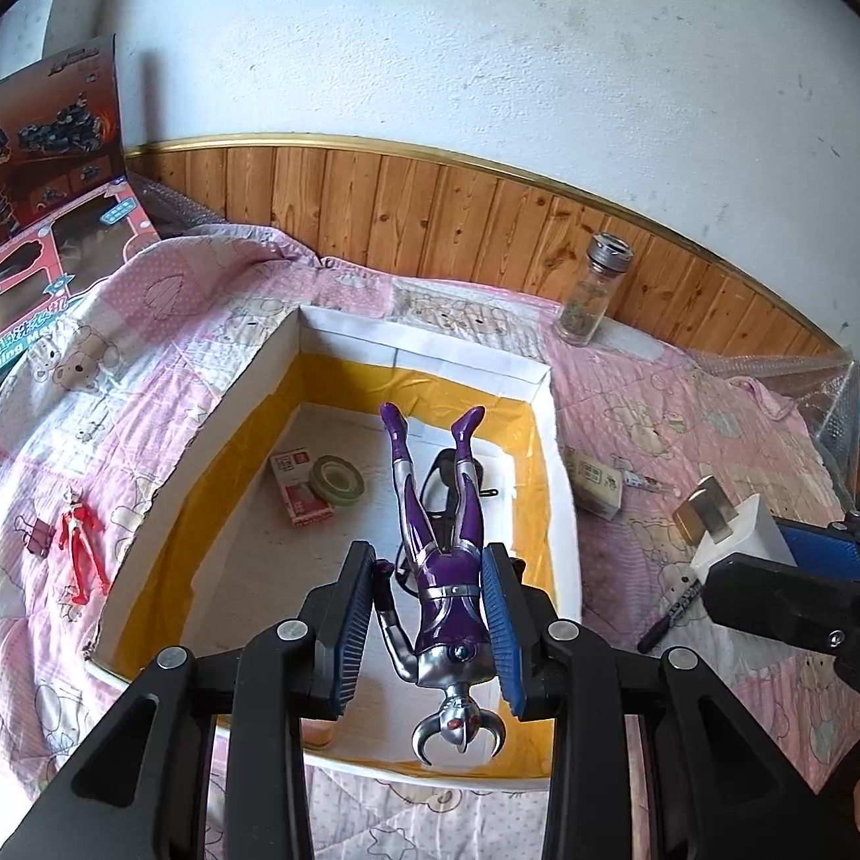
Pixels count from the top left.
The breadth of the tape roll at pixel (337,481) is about 4.9 cm.
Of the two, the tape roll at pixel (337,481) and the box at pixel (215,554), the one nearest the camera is the box.
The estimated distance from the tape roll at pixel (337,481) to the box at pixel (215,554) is 12.0 cm.
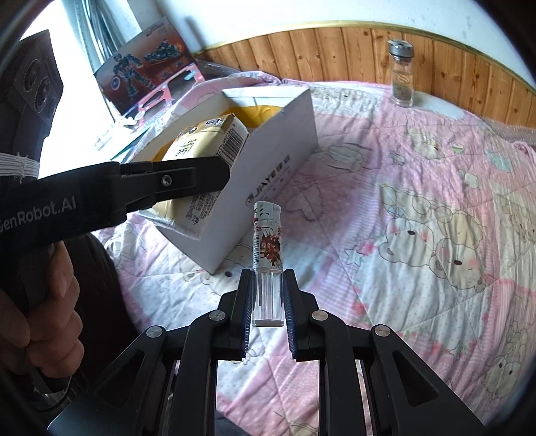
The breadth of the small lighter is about 1.8 cm.
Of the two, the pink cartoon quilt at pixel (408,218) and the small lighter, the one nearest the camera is the small lighter.
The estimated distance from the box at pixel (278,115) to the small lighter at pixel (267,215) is 18.2 cm.
